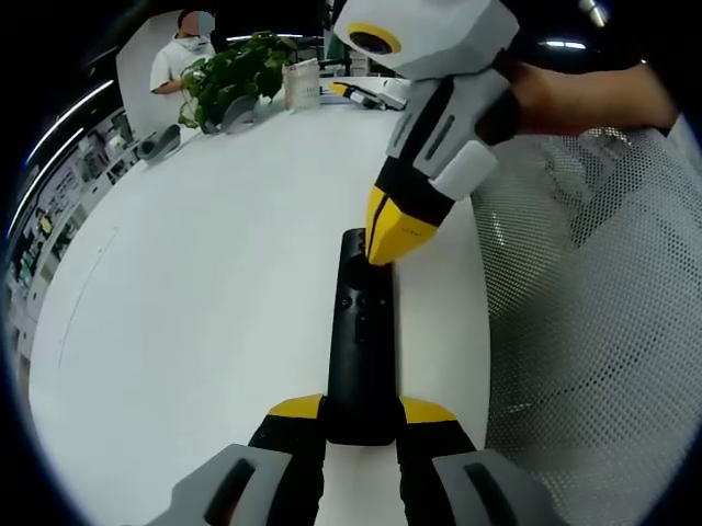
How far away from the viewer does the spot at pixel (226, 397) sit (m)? 0.117 m
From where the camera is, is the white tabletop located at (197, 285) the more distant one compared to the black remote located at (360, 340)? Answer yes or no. yes
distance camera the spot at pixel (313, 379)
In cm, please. 12.8 cm
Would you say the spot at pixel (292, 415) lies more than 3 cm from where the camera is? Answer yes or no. yes
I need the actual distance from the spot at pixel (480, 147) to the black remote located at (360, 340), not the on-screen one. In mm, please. 111 mm
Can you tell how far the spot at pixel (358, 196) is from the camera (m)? 0.223 m
